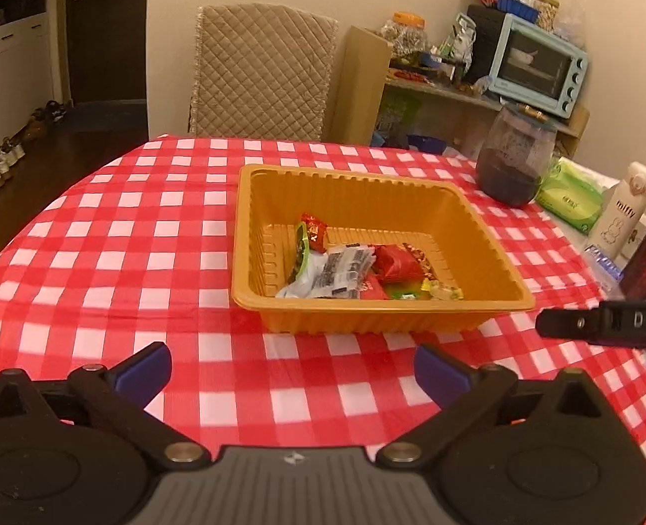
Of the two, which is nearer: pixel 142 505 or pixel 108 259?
pixel 142 505

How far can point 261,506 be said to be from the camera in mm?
47

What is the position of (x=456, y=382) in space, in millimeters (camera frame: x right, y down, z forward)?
(41, 37, 105)

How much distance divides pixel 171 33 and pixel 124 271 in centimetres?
114.1

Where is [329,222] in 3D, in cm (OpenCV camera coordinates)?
(0.8, -4.8, 44.4)

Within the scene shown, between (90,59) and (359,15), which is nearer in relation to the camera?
(359,15)

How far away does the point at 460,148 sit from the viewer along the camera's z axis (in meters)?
1.417

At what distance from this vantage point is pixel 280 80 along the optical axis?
1052 millimetres

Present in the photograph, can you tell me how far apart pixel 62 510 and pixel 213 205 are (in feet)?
1.396

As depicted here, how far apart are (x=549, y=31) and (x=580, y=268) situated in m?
1.045

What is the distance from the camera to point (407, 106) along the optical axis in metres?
1.388

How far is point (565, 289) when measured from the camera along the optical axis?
442 mm

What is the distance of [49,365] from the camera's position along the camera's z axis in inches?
9.38

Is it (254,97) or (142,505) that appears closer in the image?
(142,505)

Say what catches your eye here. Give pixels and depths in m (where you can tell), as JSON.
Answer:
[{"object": "silver-grey packet", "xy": [342, 270], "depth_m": 0.338}, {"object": "red packet", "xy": [398, 260], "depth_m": 0.369}, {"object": "orange plastic tray", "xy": [382, 311], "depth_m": 0.272}, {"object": "green-edged packet", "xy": [302, 250], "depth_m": 0.365}, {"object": "small red wrapped candy", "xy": [313, 228]}]

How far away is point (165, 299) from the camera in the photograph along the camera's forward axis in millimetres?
318

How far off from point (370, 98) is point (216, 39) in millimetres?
495

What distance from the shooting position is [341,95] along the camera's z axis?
1.291 metres
